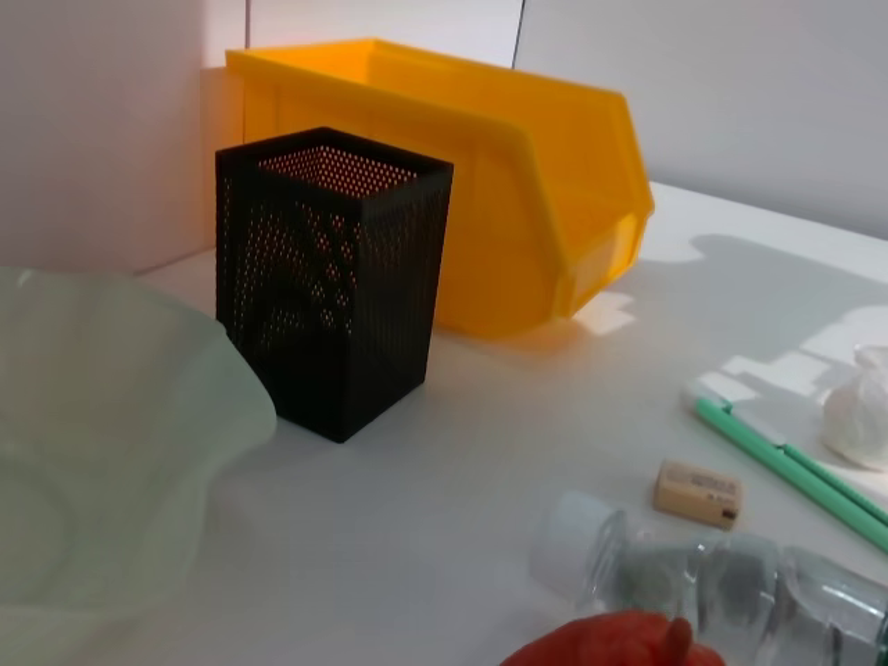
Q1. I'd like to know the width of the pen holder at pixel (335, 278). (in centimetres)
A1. Looks like 10 centimetres.

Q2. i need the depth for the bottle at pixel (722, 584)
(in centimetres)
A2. About 25 centimetres.

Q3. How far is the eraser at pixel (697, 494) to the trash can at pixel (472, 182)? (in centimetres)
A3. Straight line: 18 centimetres.

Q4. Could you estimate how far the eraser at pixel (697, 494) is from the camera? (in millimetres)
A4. 337 millimetres from the camera.

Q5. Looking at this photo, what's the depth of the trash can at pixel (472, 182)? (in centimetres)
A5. 42 centimetres from the camera.

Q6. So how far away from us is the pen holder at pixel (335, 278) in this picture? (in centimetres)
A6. It's roughly 33 centimetres from the lens.

